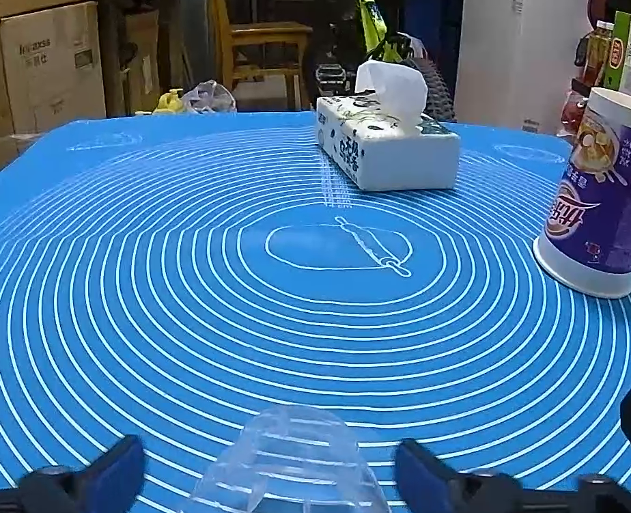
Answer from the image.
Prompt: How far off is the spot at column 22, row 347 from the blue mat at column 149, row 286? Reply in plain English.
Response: About 8.4 cm.

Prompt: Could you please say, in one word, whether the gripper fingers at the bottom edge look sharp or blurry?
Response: Blurry

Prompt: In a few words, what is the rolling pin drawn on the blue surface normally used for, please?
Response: Rolling out dough

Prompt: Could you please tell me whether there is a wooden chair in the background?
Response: Yes, there is a wooden chair in the background.

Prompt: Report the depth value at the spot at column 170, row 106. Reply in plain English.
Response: Depth: 169.8 cm.

